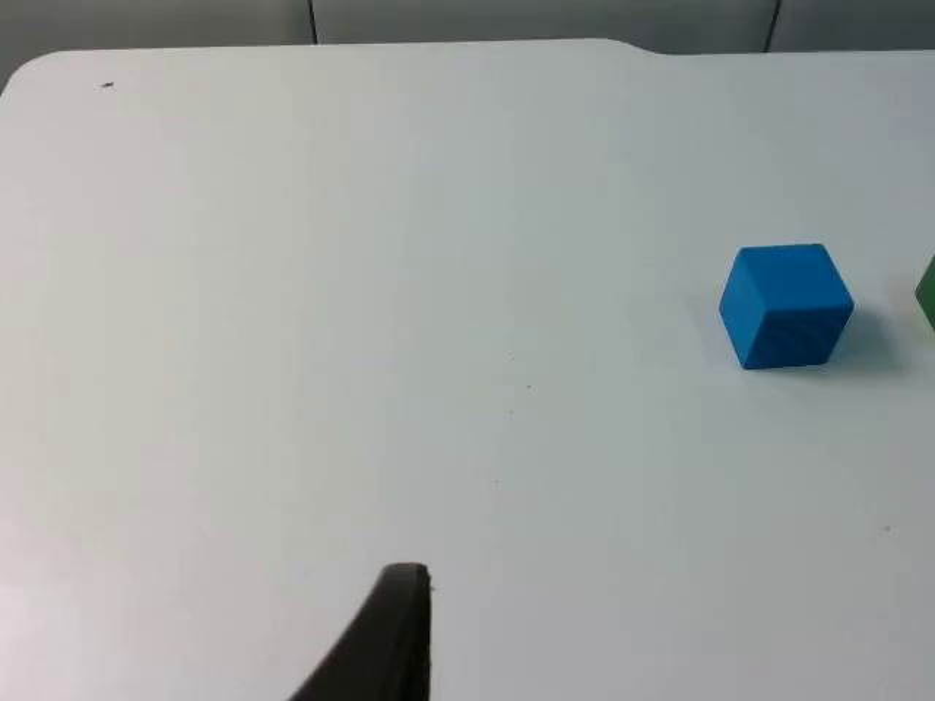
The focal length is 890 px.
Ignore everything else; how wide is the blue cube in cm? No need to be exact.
8 centimeters, roughly.
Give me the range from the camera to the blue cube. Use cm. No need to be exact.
Maybe 49 centimeters.
